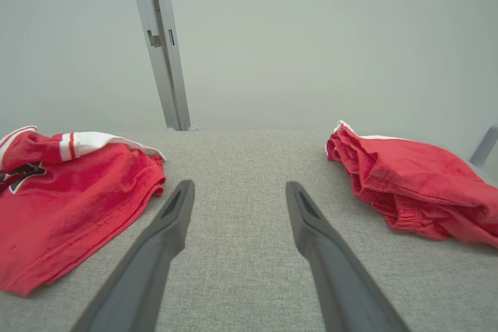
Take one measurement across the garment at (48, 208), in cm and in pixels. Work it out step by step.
True span ≈ 12.9 cm
Edges: (48, 137), (48, 283)
Span in pixels = 283 - 137 = 146 px
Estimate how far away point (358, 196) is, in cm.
22.3
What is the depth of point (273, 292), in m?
0.171
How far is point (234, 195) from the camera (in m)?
0.255
